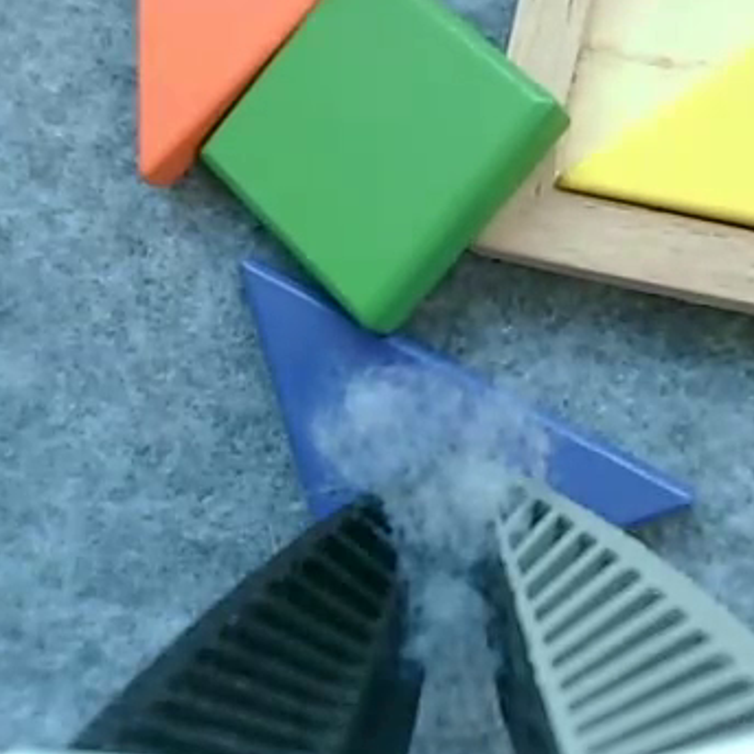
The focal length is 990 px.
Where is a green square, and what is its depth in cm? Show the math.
Location: (389, 130)
Edges: (289, 246), (471, 29)
Apparent size = sqrt((471 - 289)^2 + (246 - 29)^2) = 283 px
Physical size: about 3.4 cm
Depth = focal length * physical size / apparent size = 990 * 3.4 / 283 = 11.9 cm
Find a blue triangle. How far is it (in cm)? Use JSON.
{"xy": [321, 349], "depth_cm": 12.4}
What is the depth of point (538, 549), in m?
0.106
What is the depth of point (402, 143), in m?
0.119
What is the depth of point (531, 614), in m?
0.094
